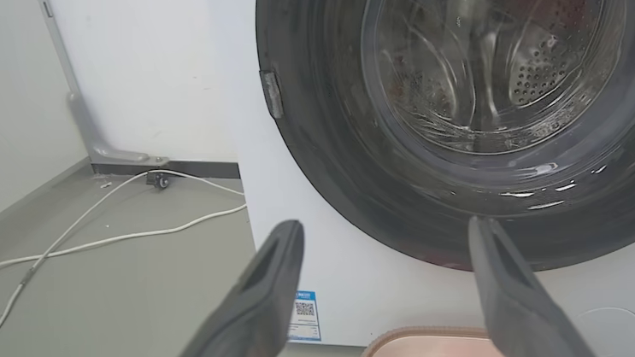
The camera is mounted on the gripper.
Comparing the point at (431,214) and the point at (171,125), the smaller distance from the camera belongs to the point at (431,214).
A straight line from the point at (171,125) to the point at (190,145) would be 6.8 centimetres long.
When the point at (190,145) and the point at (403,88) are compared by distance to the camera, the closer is the point at (403,88).
